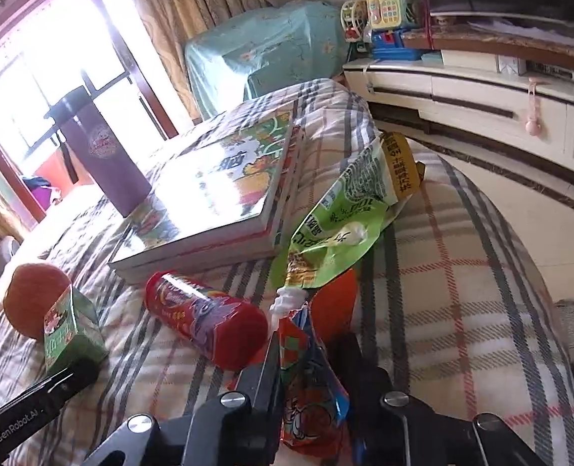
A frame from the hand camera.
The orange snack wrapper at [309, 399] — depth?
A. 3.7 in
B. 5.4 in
A
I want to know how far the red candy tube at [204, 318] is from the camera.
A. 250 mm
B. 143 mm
B
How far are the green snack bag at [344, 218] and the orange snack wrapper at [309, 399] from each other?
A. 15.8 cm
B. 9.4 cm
B
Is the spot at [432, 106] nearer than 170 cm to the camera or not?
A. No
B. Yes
B
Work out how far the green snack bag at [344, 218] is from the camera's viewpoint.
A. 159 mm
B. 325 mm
A
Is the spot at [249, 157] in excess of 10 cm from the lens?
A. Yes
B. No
A
